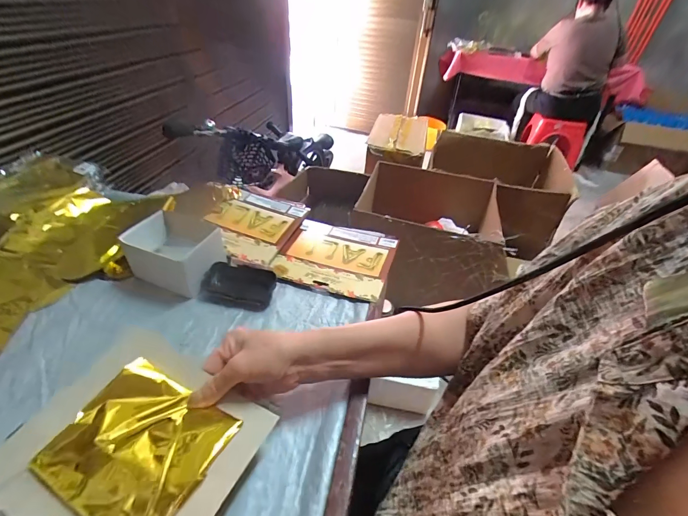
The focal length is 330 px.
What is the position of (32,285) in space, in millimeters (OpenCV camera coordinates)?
(-488, 42, 525)

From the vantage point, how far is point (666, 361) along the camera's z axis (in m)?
0.161

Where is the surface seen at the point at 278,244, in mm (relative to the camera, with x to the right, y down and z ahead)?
(-115, -24, 588)

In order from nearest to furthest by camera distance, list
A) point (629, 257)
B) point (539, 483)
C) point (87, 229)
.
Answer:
point (539, 483) → point (629, 257) → point (87, 229)

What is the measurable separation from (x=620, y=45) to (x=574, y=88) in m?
0.355

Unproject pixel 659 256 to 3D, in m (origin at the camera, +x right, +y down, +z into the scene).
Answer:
(0.198, -0.001, 0.211)

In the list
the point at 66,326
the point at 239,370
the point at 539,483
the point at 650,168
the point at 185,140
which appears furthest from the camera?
the point at 650,168

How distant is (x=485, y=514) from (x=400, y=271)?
0.873 meters

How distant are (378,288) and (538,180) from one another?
5.251ft

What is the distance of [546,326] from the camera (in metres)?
0.252

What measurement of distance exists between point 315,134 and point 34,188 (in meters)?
2.296

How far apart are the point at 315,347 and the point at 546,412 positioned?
0.213 metres

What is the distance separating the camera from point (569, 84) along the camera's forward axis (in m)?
2.107

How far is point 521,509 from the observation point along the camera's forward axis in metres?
0.194

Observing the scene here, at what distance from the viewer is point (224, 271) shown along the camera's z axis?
20.47 inches

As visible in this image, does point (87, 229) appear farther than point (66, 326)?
Yes

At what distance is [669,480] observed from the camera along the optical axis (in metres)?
0.147

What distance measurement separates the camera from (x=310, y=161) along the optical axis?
1768 millimetres

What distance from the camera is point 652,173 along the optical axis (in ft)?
4.207

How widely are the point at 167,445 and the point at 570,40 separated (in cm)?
280.4

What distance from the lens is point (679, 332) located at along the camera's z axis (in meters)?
0.159

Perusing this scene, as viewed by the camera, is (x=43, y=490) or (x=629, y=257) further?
(x=43, y=490)
